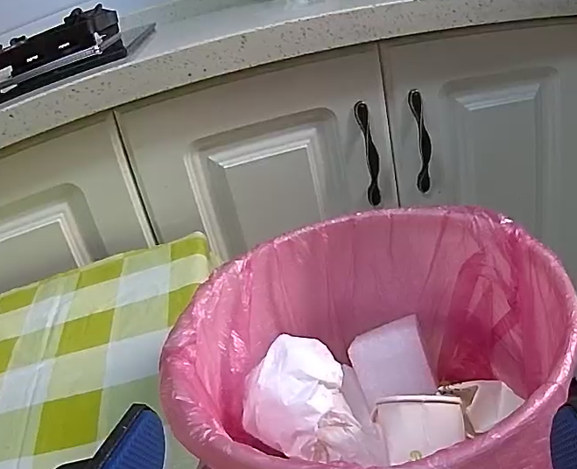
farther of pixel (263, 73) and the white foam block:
pixel (263, 73)
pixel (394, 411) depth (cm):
29.0
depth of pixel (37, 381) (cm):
42.4
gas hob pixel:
(57, 42)
